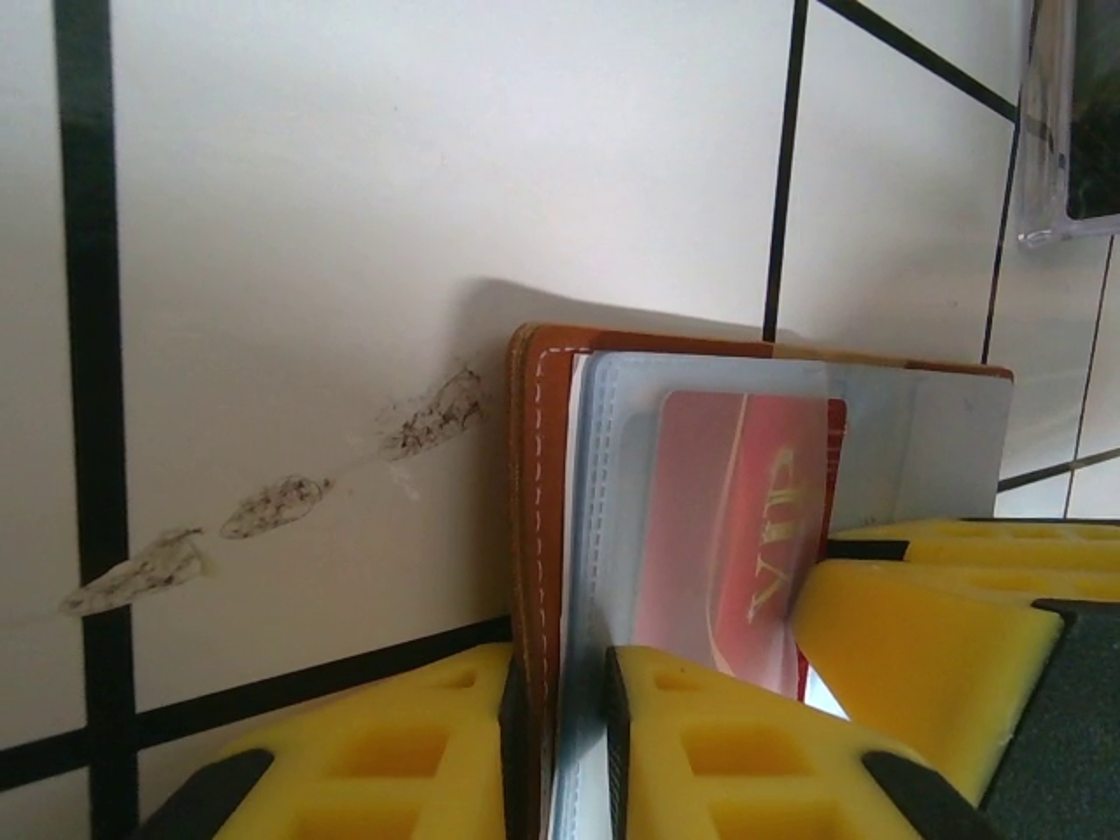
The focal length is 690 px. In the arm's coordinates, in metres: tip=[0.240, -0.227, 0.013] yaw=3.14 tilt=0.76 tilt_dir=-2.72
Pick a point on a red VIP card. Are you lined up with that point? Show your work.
Red VIP card: pixel (744, 468)
Spot straight below the gripper: (567, 676)
Gap right in the image: about 0.034 m
Gap up in the image: about 0.024 m
Image right, in the arm's axes = (cos(yaw), sin(yaw)) = (cos(3.14), sin(3.14)) = (-1.000, 0.002)
Image up, in the arm's axes = (-sin(yaw), cos(yaw)) = (-0.002, -1.000)
Move = gap right * image right + gap up * image up = 0.034 * (-1.000, 0.002) + 0.024 * (-0.002, -1.000) = (-0.034, -0.024) m
Target = tip + move = (0.240, -0.227) + (-0.034, -0.024) = (0.206, -0.251) m
Distance to move = sqrt((-0.034)^2 + (-0.024)^2) = 0.042 m
Lined up (within 0.02 m)? 0.042 >= 0.02, so no
